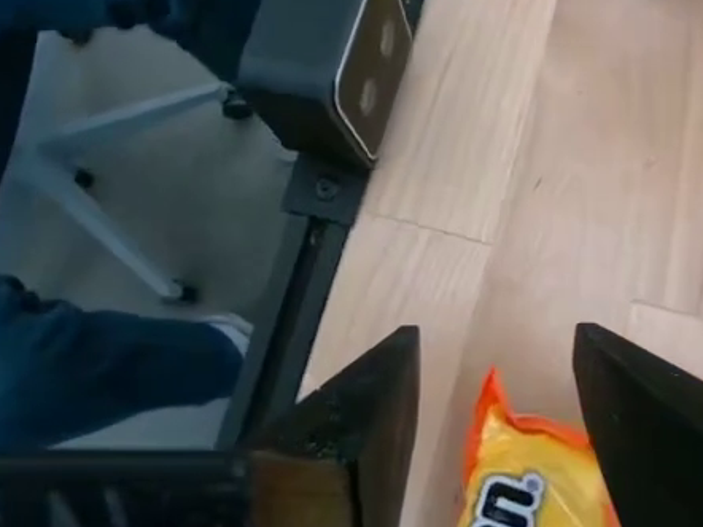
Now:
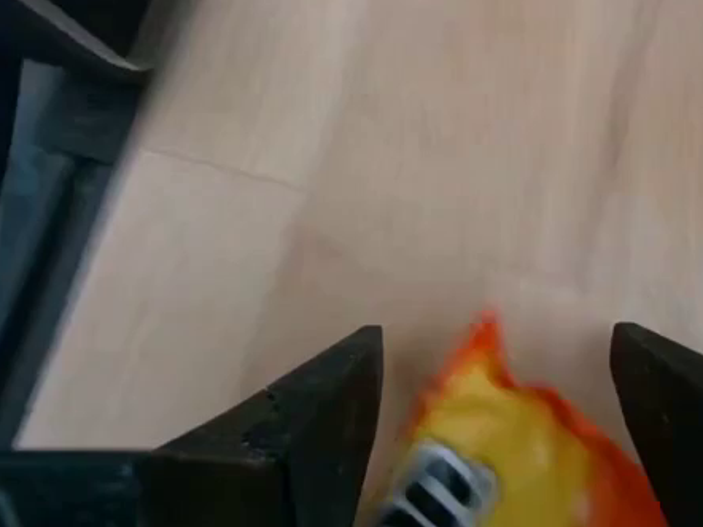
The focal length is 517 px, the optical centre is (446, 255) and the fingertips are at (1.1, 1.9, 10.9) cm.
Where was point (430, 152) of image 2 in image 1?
[583, 212]
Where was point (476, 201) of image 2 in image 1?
[619, 252]
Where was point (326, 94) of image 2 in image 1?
[507, 170]
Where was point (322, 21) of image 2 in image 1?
[503, 113]
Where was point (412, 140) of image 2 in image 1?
[570, 205]
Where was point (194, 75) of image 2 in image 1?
[408, 158]
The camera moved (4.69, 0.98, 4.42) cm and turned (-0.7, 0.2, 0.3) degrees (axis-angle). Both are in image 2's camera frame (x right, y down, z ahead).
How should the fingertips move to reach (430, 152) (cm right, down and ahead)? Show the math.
In image 1: (583, 212)
Lens distortion: small
With the camera's turn undone = (583, 212) rotated by (0.7, -0.2, -0.3) degrees = (581, 205)
Parallax in x = 581 - 430 = 151 px
Pixels from centre = 581 - 446 = 135 px
Depth = (focal length × move right - pixels from centre × move ahead) / parallax = (517 × 4.69 - 135 × 4.42) / 151 = (2424.73 - 596.7) / 151 = 1828.03 / 151 = 12.1 cm
Right of the camera = (x - centre x) × depth / focal length = (430 - 446) × 12.1 / 517 = -0.4 cm
Down from the camera = (y - centre y) × depth / focal length = (152 - 255) × 12.1 / 517 = -2.4 cm
From the fingertips = (right, down, depth) - fingertips = (-0.4, -2.4, 12.1) - (1.1, 1.9, 10.9) = (-1.5, -4.3, 1.2) cm
Between the fingers? no
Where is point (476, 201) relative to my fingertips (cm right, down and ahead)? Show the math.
In image 1: (619, 252)
Lens distortion: small
With the camera's turn undone = (619, 252) rotated by (0.7, -0.2, -0.3) degrees = (617, 245)
Parallax in x = 617 - 476 = 141 px
Pixels from centre = 617 - 446 = 171 px
Depth = (focal length × move right - pixels from centre × move ahead) / parallax = (517 × 4.69 - 171 × 4.42) / 141 = (2424.73 - 755.82) / 141 = 1668.91 / 141 = 11.8 cm
Right of the camera = (x - centre x) × depth / focal length = (476 - 446) × 11.8 / 517 = 0.7 cm
Down from the camera = (y - centre y) × depth / focal length = (201 - 255) × 11.8 / 517 = -1.2 cm
From the fingertips = (right, down, depth) - fingertips = (0.7, -1.2, 11.8) - (1.1, 1.9, 10.9) = (-0.4, -3.1, 0.9) cm
Between the fingers? no
